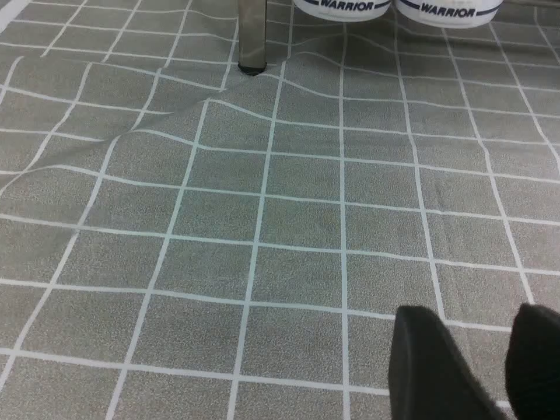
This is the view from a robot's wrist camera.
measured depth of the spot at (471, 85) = 42.3 cm
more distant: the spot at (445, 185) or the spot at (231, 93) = the spot at (231, 93)
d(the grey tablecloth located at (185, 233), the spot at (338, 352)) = 10.6 cm
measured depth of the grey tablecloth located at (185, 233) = 28.9 cm
